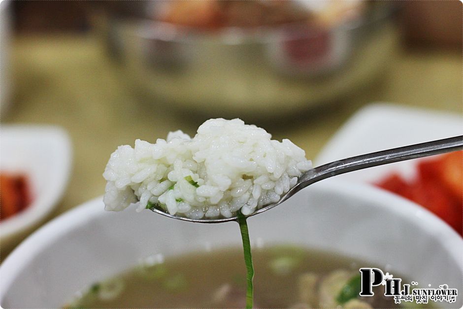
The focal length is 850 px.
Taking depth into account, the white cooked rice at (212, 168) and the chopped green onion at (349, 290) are 87mm apart.
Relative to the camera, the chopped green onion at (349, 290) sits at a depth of 339mm.
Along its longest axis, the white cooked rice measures 72mm.
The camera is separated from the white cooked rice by 291mm.
